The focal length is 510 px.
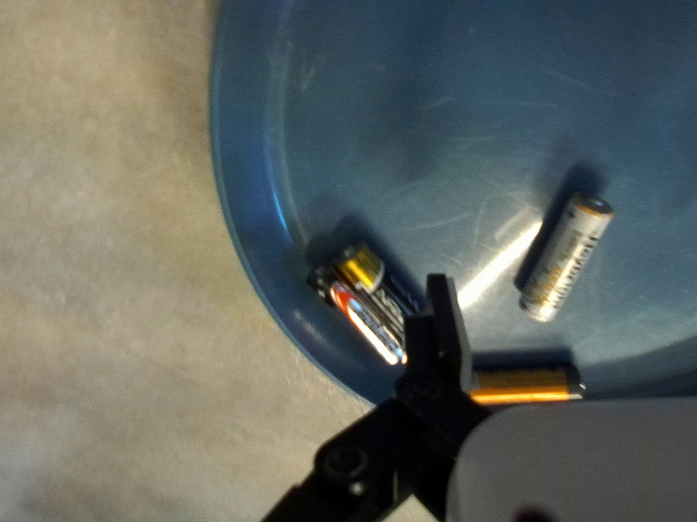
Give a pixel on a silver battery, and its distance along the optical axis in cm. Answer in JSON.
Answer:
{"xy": [563, 257], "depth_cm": 17.1}

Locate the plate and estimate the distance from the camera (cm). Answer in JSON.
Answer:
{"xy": [411, 106], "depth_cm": 16.1}

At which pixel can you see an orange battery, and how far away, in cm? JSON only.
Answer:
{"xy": [527, 384], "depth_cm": 20.8}

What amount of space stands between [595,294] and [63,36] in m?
0.20

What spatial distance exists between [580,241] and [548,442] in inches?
4.39

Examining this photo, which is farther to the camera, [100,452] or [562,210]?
[100,452]

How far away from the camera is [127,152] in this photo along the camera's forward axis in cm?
18.6

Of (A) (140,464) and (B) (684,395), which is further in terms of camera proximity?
(A) (140,464)

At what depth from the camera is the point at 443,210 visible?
7.08 inches

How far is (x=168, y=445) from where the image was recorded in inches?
11.05

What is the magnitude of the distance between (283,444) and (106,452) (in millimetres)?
101

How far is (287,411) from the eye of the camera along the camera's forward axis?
255 mm

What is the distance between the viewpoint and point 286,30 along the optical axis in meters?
0.15

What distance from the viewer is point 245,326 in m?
0.23

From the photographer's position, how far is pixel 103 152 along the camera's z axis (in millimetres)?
187

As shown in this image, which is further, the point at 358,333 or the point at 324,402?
the point at 324,402

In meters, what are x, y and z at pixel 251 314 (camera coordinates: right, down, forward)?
(-0.041, 0.023, 0.222)

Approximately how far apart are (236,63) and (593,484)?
13.1 centimetres

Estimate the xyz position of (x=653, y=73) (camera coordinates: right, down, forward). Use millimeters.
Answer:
(91, -56, 146)

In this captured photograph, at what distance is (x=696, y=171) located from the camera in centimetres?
16.0
